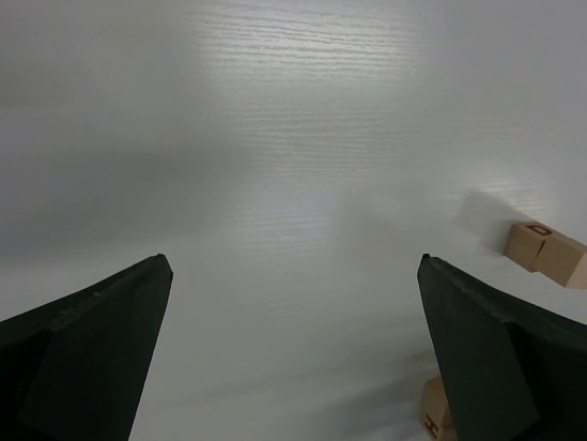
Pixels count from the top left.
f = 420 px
which one closer to camera, the spot at (x=191, y=436) or the spot at (x=402, y=49)?

the spot at (x=402, y=49)

Say how much deeper the spot at (x=257, y=288) sits than the spot at (x=72, y=436).

18.4 centimetres

What's the distance from my viewpoint to the spot at (x=498, y=275)?

35.7 centimetres

What distance is there between the spot at (x=39, y=373) and the spot at (x=402, y=49)?

23.1 centimetres

